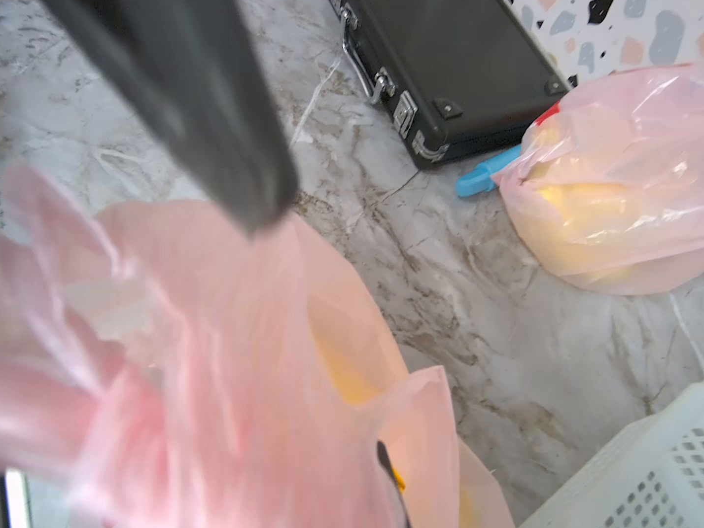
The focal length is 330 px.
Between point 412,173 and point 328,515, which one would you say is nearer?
point 328,515

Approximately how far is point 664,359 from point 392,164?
0.36 metres

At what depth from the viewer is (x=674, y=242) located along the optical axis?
0.25m

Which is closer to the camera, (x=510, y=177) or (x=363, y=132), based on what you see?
(x=510, y=177)

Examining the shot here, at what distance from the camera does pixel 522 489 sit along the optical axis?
0.27 meters

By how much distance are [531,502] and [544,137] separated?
30.8cm

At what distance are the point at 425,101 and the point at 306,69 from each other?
167 mm

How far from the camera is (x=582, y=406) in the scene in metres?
0.31

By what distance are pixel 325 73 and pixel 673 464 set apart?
0.53m

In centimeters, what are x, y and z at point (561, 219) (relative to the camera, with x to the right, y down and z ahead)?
(18.9, -3.7, 28.9)

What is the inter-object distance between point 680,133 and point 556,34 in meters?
0.35

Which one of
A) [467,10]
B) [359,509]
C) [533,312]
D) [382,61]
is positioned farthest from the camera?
[467,10]

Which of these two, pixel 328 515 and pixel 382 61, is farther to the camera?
pixel 382 61

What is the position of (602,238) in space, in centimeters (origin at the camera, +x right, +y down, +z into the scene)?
(21.1, -2.0, 26.8)

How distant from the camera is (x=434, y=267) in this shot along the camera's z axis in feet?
1.11

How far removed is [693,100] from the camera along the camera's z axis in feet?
0.81

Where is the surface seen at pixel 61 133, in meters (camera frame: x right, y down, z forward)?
(-0.277, -0.116, 0.334)

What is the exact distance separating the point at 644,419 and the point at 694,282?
22.1 cm

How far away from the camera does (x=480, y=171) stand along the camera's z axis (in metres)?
0.36

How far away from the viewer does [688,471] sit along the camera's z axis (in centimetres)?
27.5

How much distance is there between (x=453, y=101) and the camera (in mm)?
346

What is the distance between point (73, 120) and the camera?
0.34 m

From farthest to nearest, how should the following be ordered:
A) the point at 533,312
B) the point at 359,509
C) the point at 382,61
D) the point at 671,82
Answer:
the point at 382,61, the point at 533,312, the point at 671,82, the point at 359,509
